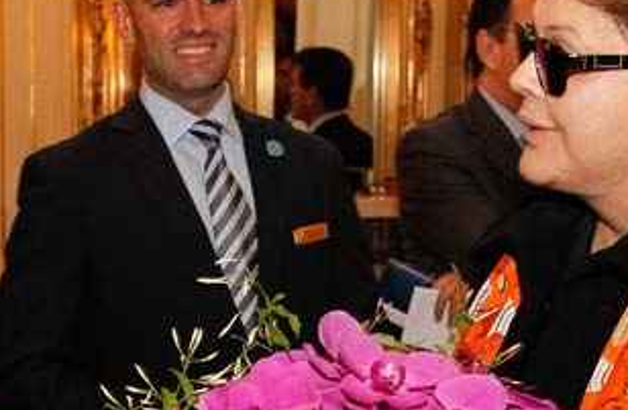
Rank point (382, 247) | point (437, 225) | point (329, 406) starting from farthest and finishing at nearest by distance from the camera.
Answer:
point (382, 247) > point (437, 225) > point (329, 406)

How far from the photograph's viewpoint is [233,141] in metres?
2.86

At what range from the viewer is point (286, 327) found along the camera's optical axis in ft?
8.90

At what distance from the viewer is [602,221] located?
6.06ft

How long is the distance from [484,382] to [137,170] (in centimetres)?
150

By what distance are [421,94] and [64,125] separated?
166 cm

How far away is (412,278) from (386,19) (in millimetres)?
3661

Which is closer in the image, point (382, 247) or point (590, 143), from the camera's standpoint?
point (590, 143)

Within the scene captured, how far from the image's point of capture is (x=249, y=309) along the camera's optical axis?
2.66m

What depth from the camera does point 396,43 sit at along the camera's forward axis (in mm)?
6462

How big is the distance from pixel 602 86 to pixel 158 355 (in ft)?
4.00

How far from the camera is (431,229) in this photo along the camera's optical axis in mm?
3397

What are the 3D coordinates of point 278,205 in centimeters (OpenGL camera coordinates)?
(-7, 0, -281)

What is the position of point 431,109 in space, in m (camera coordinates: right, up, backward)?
(0.54, 0.44, -6.53)

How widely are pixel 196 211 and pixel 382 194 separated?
144 inches

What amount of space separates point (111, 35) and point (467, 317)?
15.5 feet

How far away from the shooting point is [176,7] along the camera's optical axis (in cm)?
296

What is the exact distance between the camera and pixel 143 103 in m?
2.82

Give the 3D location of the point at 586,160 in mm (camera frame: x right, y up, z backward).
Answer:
(330, 54, -1725)

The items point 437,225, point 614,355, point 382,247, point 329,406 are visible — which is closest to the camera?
point 329,406

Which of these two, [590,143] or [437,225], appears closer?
[590,143]

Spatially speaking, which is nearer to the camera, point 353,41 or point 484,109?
point 484,109

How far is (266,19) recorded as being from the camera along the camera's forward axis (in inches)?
249
